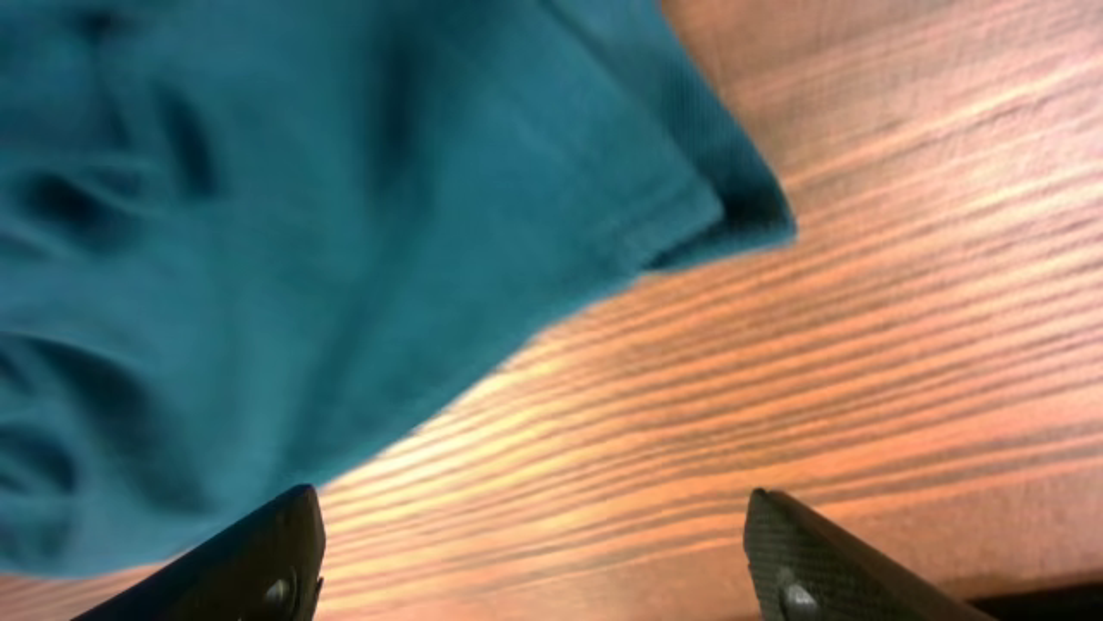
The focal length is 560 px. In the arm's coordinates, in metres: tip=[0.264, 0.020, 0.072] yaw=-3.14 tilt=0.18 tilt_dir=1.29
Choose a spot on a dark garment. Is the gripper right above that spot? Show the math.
Dark garment: at (331, 187)
Going straight down, the gripper lands at: (561, 276)
Offset right in the image ≈ -0.062 m
Offset up in the image ≈ 0.026 m
Image right, in the arm's axes = (cos(yaw), sin(yaw)) = (cos(-3.14), sin(-3.14)) = (-1.000, -0.002)
Image up, in the arm's axes = (-sin(yaw), cos(yaw)) = (0.002, -1.000)
Move = offset right × image right + offset up × image up = -0.062 × (-1.000, -0.002) + 0.026 × (0.002, -1.000) = (0.062, -0.026) m
New position = tip + move = (0.264, 0.020) + (0.062, -0.026) = (0.326, -0.006) m
Distance to move = √(0.062² + (-0.026)²) = 0.067 m
Lined up (within 0.02 m)? 0.067 ≥ 0.02, so no
